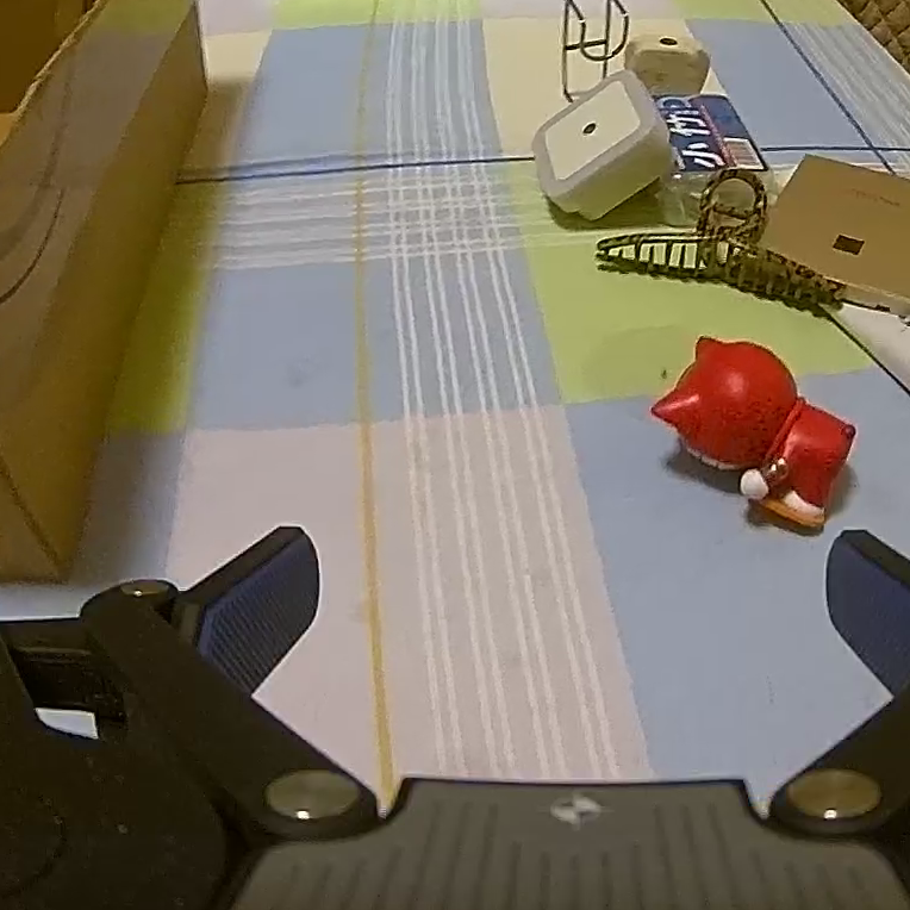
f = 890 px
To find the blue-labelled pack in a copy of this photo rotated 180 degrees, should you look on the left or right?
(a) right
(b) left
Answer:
b
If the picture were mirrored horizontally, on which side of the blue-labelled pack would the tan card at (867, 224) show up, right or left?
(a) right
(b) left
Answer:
b
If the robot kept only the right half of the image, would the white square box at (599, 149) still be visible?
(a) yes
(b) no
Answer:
a
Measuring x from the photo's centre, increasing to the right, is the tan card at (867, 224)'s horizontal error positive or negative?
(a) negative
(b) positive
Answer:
b
